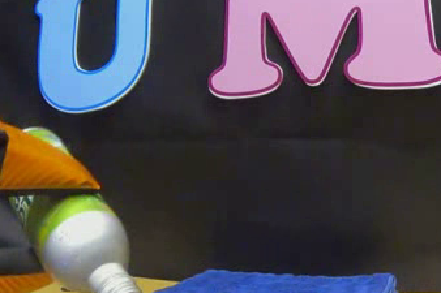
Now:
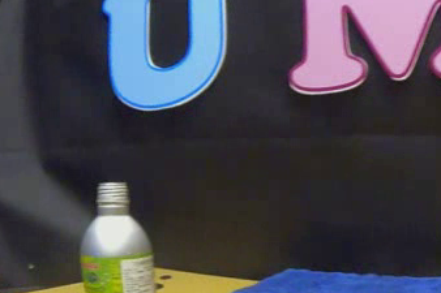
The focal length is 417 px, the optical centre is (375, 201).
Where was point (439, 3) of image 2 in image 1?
[355, 11]
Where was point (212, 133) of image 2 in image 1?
[132, 136]
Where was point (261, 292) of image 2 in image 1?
[180, 292]
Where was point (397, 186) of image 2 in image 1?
[308, 189]
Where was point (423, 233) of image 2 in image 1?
[334, 235]
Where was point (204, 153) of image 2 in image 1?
[124, 155]
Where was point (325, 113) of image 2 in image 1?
[242, 117]
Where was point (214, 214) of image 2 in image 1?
[134, 217]
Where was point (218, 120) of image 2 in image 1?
[139, 123]
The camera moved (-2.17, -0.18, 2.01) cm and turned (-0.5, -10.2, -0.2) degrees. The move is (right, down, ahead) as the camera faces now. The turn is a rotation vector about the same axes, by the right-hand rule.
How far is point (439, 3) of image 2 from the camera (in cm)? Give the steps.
Match in image 1: (355, 11)
Lens distortion: too large to triangulate
Estimated depth ~ 54.9 cm
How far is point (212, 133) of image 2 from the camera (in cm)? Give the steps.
Match in image 1: (132, 136)
Lens distortion: too large to triangulate
Estimated depth ~ 70.2 cm
